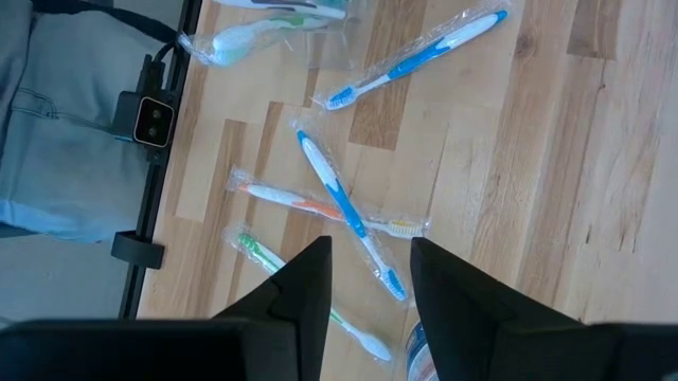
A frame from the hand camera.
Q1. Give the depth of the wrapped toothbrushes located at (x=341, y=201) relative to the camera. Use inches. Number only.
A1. 12.7

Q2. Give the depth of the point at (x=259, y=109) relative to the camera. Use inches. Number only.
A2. 13.8

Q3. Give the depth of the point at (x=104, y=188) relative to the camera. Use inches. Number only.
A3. 22.2

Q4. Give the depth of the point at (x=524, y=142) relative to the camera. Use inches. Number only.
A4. 12.2

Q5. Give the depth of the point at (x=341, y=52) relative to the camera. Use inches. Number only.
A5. 13.3

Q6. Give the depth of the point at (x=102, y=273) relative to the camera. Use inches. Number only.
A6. 46.2

